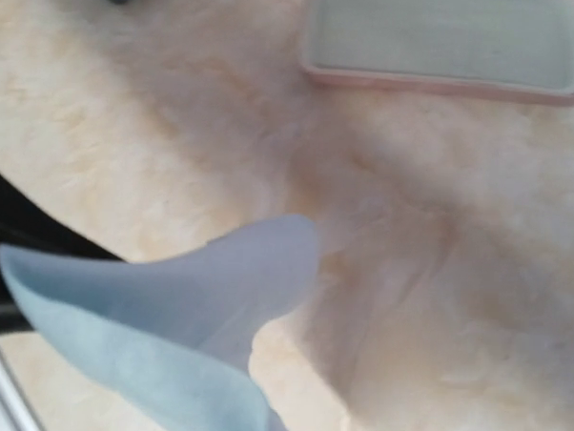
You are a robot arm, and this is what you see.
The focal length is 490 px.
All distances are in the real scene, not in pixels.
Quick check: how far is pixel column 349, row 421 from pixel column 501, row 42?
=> ~22.3 centimeters
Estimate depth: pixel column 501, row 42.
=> It's roughly 25.6 centimeters from the lens.
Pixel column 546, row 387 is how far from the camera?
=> 21.3 centimeters from the camera.
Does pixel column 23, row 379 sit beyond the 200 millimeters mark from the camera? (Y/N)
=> Y
